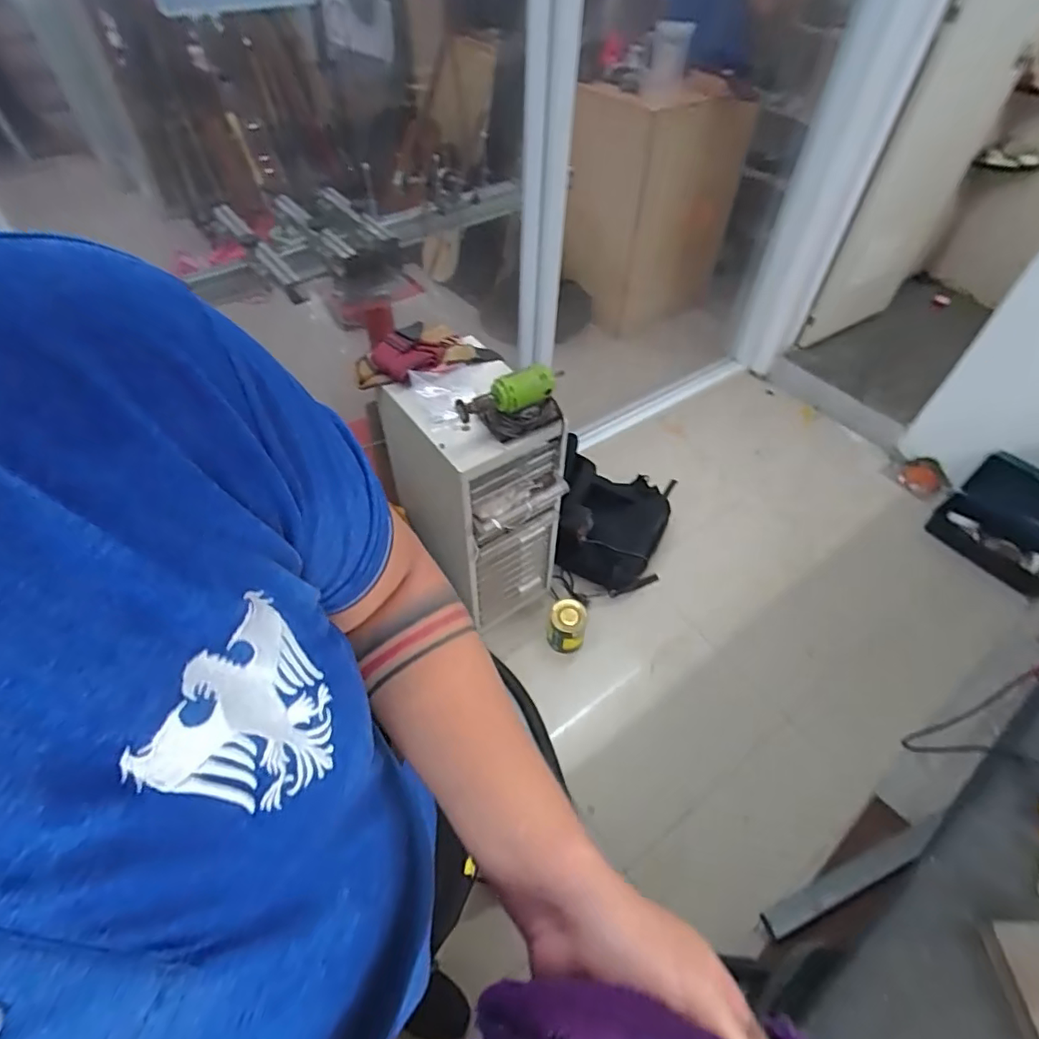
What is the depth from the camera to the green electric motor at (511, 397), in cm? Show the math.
Edges: (456, 412), (556, 377)
True size across the view ≈ 21.3 cm
Apparent size = √((556 - 456)² + (412 - 377)²) = 106 px
Focal length ≈ 570 px
Distance = focal length · true size / apparent size = 570 · 21.3 / 106 = 114.5 cm
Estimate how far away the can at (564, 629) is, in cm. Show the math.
Edges: (566, 597), (566, 654)
True size across the view ≈ 16.1 cm
Apparent size = 654 - 597 = 57 px
Distance = focal length · true size / apparent size = 570 · 16.1 / 57 = 161.0 cm
